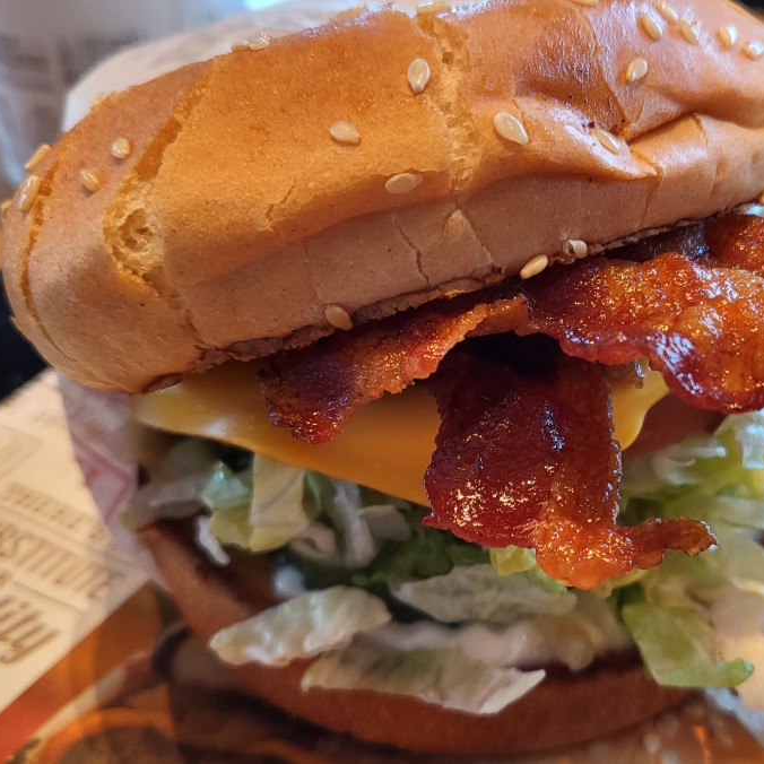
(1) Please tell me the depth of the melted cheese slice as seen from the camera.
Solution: 17.1cm.
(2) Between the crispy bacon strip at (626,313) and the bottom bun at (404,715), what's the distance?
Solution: 7.0cm.
